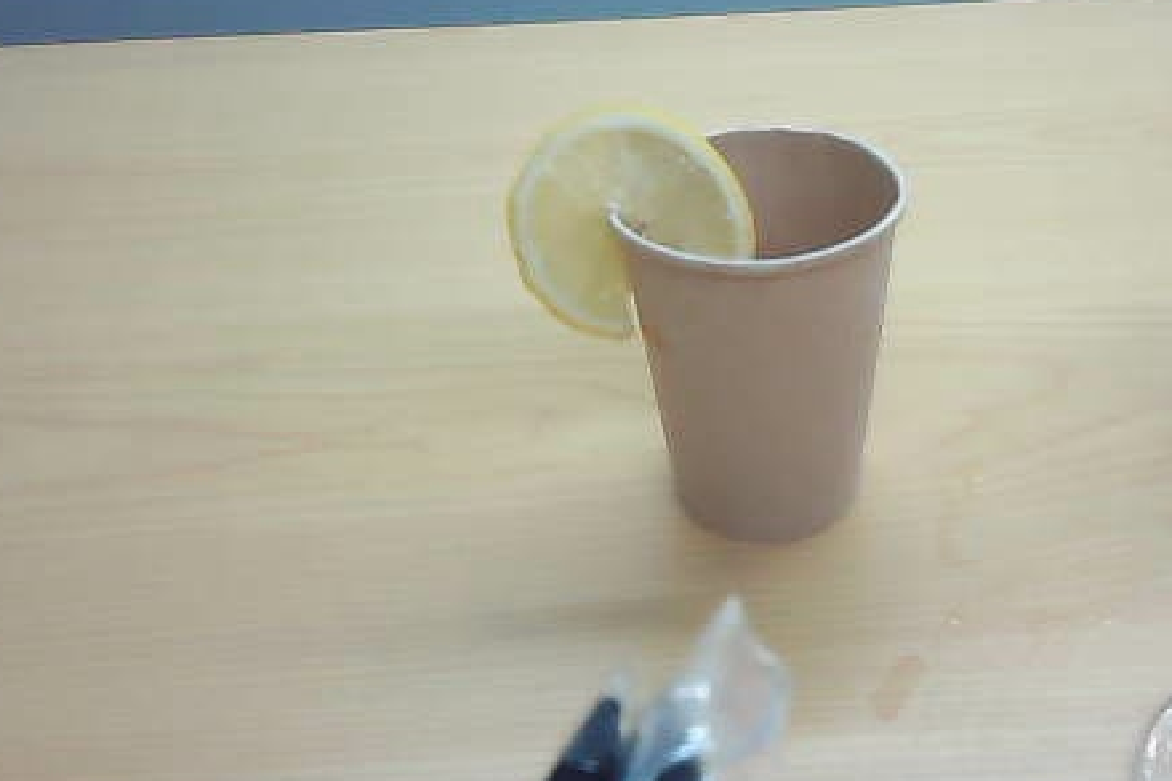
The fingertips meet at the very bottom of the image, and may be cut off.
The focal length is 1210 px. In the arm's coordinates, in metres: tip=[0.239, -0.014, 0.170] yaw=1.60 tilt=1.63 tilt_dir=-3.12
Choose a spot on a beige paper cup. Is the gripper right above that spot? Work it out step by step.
Beige paper cup: at (765, 339)
Going straight down, the gripper lands: below the picture
Error right in the picture ≈ 0.007 m
Error up in the picture ≈ 0.176 m
Picture right, in the arm's axes = (cos(yaw), sin(yaw)) = (cos(1.60), sin(1.60)) = (-0.029, 1.000)
Picture up, in the arm's axes = (-sin(yaw), cos(yaw)) = (-1.000, -0.029)
Move = error right * picture right + error up * picture up = 0.007 * (-0.029, 1.000) + 0.176 * (-1.000, -0.029) = (-0.176, 0.002) m
Goal = tip + move = (0.239, -0.014) + (-0.176, 0.002) = (0.063, -0.012) m
Distance to move = sqrt((-0.176)^2 + 0.002^2) = 0.176 m
Lined up (within 0.02 m)? 0.176 >= 0.02, so no
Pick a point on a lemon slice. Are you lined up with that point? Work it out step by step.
Lemon slice: at (605, 217)
Going straight down, the gripper lands: below the picture
Error right in the picture ≈ -0.029 m
Error up in the picture ≈ 0.198 m
Picture right, in the arm's axes = (cos(yaw), sin(yaw)) = (cos(1.60), sin(1.60)) = (-0.029, 1.000)
Picture up, in the arm's axes = (-sin(yaw), cos(yaw)) = (-1.000, -0.029)
Move = error right * picture right + error up * picture up = -0.029 * (-0.029, 1.000) + 0.198 * (-1.000, -0.029) = (-0.197, -0.035) m
Goal = tip + move = (0.239, -0.014) + (-0.197, -0.035) = (0.042, -0.049) m
Distance to move = sqrt((-0.197)^2 + (-0.035)^2) = 0.200 m
Lined up (within 0.02 m)? 0.200 >= 0.02, so no
